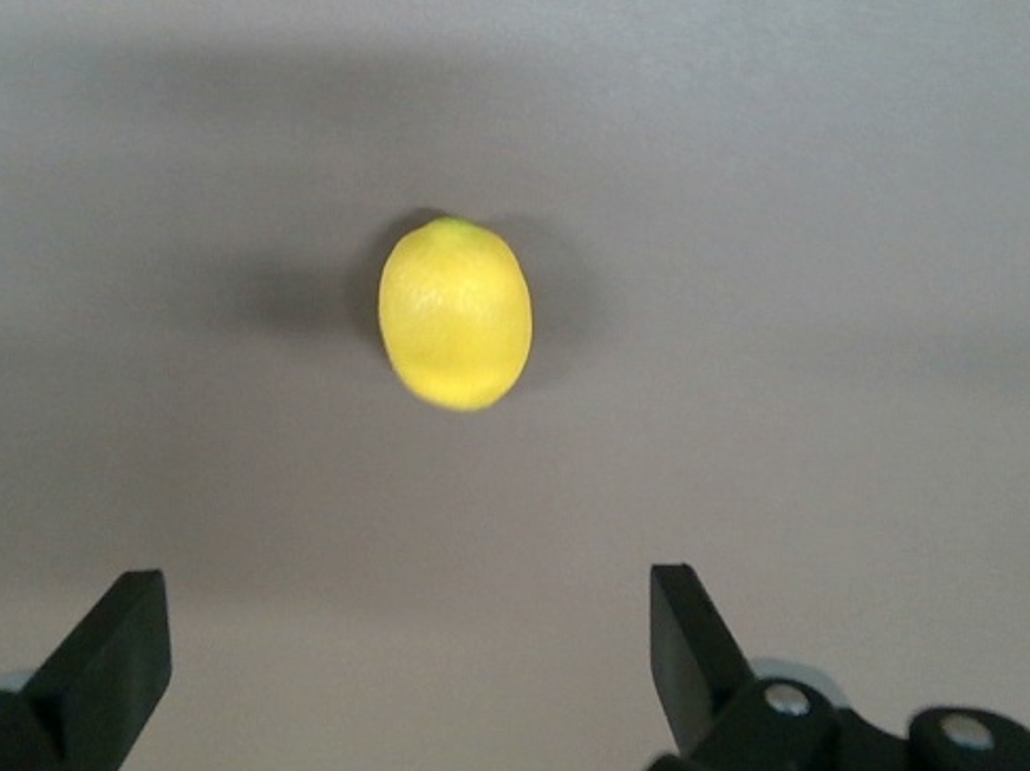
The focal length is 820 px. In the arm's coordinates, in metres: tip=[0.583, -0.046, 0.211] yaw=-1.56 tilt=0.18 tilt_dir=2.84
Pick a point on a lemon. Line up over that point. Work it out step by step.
Lemon: pixel (452, 284)
Where the gripper would land: (455, 318)
Error right in the picture ≈ -0.001 m
Error up in the picture ≈ 0.013 m
Picture right, in the arm's axes = (cos(yaw), sin(yaw)) = (cos(-1.56), sin(-1.56)) = (0.011, -1.000)
Picture up, in the arm's axes = (-sin(yaw), cos(yaw)) = (1.000, 0.011)
Move = error right × picture right + error up × picture up = -0.001 × (0.011, -1.000) + 0.013 × (1.000, 0.011) = (0.013, 0.001) m
Goal = tip + move = (0.583, -0.046) + (0.013, 0.001) = (0.596, -0.045) m
Distance to move = √(0.013² + 0.001²) = 0.013 m
Lined up before the move (within 0.02 m)? 0.013 < 0.02, so yes
